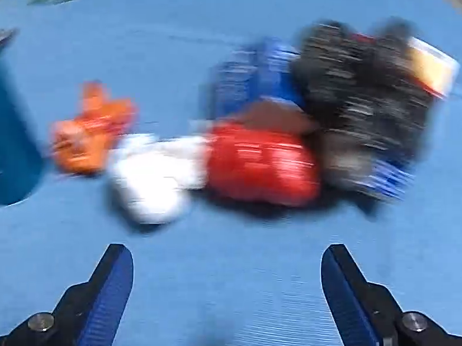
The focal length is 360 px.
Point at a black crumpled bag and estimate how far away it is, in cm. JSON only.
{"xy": [361, 83], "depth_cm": 22.4}
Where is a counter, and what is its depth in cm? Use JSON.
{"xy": [285, 314], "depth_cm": 20.5}
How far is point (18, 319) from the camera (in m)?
0.191
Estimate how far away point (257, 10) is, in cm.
42.5
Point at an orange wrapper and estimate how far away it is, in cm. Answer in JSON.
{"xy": [93, 130], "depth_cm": 26.4}
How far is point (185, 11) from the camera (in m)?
0.417
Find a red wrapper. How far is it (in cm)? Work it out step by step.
Position in the image: (264, 166)
Opposite edges: (204, 155), (319, 175)
Size in pixels = √((319 - 204)² + (175 - 155)²) = 117 px
Actual size ≈ 7.6 cm
Distance = focal length · actual size / size in pixels = 360 · 7.6 / 117 = 23.4 cm
